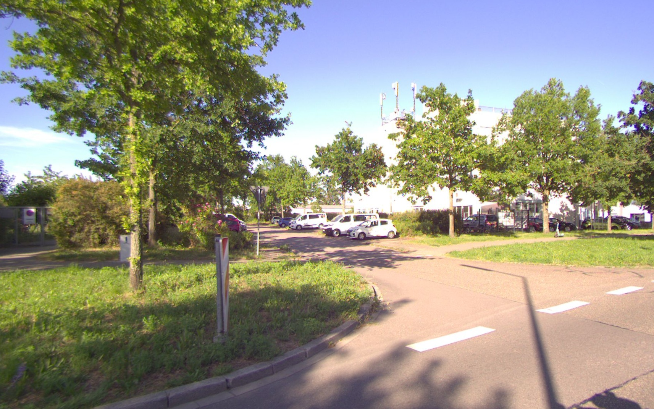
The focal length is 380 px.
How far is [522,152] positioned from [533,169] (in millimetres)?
2003

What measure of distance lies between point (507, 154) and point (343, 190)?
16.1 m

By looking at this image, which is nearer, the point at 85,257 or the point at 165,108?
the point at 165,108

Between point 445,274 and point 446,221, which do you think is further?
point 446,221

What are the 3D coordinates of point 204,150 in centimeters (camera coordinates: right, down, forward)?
(-519, -219, 1609)

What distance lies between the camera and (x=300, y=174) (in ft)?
168

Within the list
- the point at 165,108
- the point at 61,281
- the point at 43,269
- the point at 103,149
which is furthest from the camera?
the point at 103,149

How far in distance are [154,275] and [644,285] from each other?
10.8m

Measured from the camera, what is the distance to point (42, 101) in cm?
1282

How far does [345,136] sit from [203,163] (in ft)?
75.3

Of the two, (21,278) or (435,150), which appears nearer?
(21,278)

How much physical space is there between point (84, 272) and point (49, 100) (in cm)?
730

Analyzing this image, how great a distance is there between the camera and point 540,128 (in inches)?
1109

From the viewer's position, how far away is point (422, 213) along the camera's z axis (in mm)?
32411

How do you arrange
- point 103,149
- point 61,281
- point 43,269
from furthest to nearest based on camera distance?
point 103,149
point 43,269
point 61,281

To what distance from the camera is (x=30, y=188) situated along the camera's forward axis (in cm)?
2135

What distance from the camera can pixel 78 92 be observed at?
5882mm

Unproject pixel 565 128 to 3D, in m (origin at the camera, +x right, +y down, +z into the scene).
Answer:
(17.13, -5.24, 26.83)

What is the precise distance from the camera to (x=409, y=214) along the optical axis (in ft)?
114

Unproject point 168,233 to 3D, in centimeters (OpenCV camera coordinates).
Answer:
(-820, 143, 1956)

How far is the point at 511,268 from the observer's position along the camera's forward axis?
11332 millimetres

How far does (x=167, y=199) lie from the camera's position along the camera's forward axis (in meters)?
22.2

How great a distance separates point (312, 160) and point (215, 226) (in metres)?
21.4
